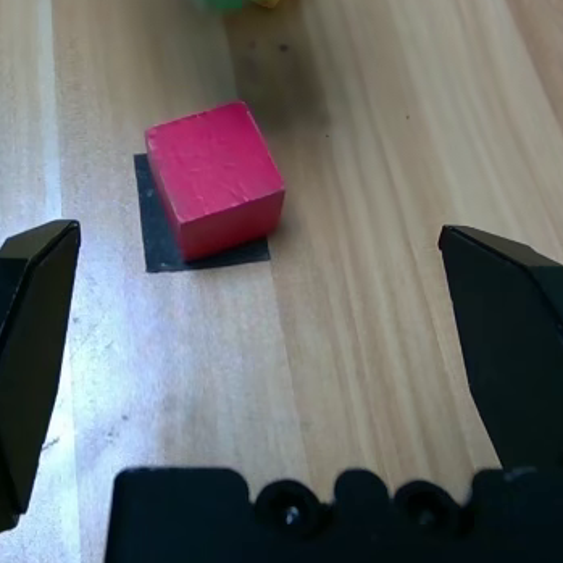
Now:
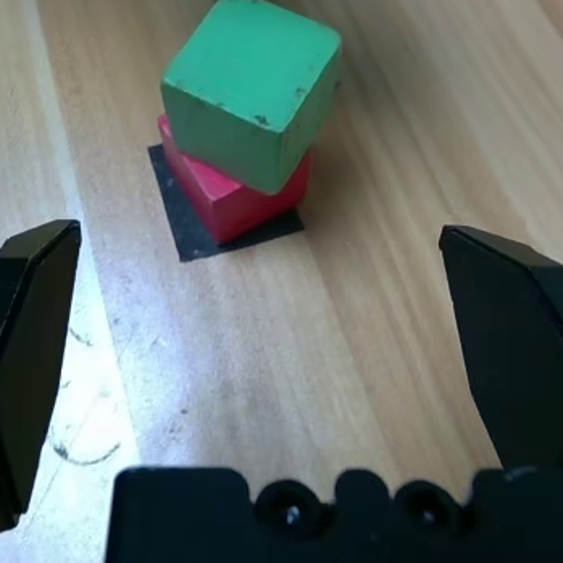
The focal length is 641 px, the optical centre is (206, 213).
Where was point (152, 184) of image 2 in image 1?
[132, 192]
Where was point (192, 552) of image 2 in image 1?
on the gripper
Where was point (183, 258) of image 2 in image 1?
[149, 269]
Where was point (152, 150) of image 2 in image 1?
[137, 158]
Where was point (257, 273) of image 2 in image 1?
[217, 295]
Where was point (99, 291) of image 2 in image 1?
hidden
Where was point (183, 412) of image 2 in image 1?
[123, 417]
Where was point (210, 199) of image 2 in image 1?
[180, 221]
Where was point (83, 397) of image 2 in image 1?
hidden
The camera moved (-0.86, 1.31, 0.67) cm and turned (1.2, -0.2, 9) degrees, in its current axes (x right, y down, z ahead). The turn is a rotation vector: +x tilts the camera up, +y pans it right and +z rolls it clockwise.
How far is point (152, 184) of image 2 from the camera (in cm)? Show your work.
Same point in image 1: (132, 192)
Lens distortion: small
Corrected for the turn = (132, 192) rotated by (-1.2, 0.2, -9) degrees = (133, 217)
Disparity in y = 217 - 184 = 33 px
Pixels from centre = 217 - 213 = 4 px
Depth = (focal length · move down - pixels from centre · move ahead) / disparity = (641 · 1.31 - 4 · 0.67) / 33 = (839.71 - 2.68) / 33 = 837.03 / 33 = 25.4 cm
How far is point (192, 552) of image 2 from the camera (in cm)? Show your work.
Same point in image 1: it moves with the camera, so can't triangulate
Depth ≈ 5.6 cm
